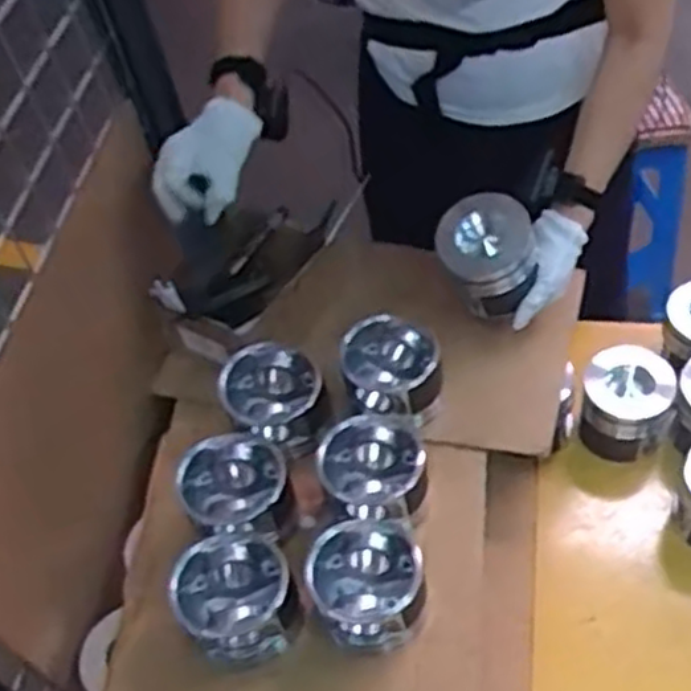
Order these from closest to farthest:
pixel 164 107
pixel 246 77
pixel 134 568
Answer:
pixel 134 568
pixel 246 77
pixel 164 107

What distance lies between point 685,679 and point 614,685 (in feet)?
0.269

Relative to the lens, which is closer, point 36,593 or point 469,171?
point 36,593

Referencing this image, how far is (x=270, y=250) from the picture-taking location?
1.158m

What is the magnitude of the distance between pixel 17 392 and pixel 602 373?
645 mm

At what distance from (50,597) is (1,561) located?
95 millimetres

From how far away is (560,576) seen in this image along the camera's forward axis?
3.266ft

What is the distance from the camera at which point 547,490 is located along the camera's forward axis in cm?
107.4

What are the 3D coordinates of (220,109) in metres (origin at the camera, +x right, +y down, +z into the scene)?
(-0.122, -0.238, 0.998)

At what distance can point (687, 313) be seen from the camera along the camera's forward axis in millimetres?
1125

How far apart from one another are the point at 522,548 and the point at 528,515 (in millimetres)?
52

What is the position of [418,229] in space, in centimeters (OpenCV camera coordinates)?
(10.6, -14.9, 122.0)

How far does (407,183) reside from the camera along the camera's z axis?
1.172m

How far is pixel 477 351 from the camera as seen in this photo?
1149mm

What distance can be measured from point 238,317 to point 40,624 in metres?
0.446

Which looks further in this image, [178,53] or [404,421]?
[178,53]

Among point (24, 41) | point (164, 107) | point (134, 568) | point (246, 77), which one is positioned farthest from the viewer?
point (164, 107)

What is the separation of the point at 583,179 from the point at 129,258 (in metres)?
0.523

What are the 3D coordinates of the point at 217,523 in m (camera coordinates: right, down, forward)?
(-0.124, 0.183, 0.893)

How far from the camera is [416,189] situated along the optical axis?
117.7 centimetres

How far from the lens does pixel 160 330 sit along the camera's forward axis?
111.6 centimetres

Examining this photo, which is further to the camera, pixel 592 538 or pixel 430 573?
pixel 592 538

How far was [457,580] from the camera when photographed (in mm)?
939
